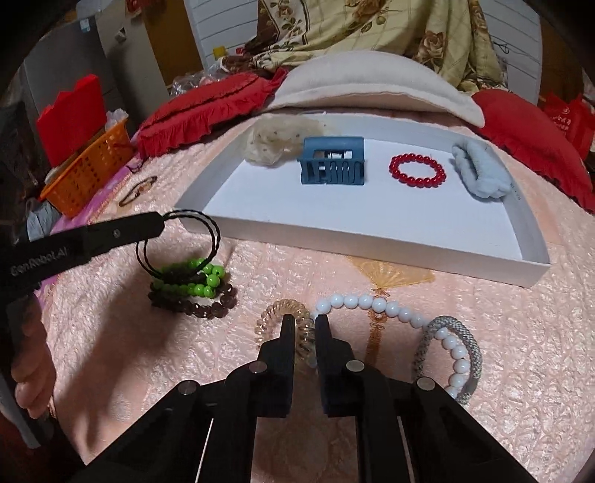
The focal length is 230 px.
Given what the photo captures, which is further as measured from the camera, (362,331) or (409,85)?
(409,85)

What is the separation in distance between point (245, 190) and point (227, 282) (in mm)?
115

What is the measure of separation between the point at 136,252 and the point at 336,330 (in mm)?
224

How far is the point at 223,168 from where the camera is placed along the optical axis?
0.25m

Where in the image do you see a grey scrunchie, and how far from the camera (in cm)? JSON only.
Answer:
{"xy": [481, 171], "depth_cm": 16.4}

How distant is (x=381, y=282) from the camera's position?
152 millimetres

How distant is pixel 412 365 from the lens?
11.7 centimetres

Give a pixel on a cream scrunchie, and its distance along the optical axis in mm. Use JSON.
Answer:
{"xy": [277, 143], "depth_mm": 227}

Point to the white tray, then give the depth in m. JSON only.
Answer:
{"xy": [372, 245], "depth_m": 0.147}

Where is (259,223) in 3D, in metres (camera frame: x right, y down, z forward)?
(-0.029, -0.030, 0.164)

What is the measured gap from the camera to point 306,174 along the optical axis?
0.696 ft

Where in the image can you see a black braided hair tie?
(178, 242)

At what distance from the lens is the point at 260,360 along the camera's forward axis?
0.284 ft

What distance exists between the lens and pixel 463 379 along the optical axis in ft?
0.33

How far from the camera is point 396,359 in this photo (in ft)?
0.40

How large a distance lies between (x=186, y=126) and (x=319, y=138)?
27.7cm

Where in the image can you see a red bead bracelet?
(417, 170)

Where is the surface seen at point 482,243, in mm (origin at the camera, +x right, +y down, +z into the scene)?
(160, -18, 153)

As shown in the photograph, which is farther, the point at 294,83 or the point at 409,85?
the point at 294,83

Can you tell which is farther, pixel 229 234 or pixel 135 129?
pixel 135 129

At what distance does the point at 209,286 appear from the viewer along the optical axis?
15.8 cm

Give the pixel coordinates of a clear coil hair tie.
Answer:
(303, 332)

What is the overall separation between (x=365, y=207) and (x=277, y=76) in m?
0.38
